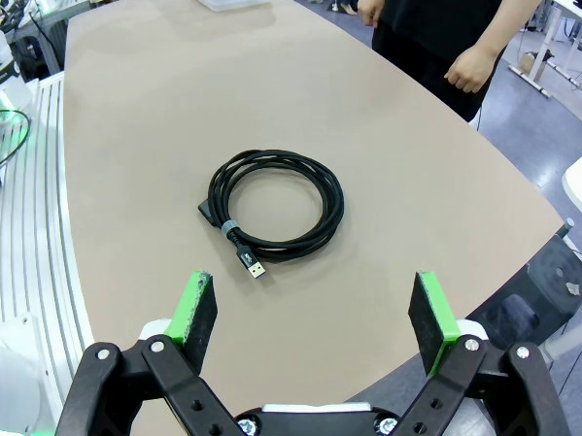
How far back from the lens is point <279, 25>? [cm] 70.3 centimetres
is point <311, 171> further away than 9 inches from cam yes
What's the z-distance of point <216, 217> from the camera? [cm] 36.7 centimetres
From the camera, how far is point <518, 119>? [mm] 2095 millimetres
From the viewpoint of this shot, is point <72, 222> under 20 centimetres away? no
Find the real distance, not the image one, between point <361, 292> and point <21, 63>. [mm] 2723 millimetres
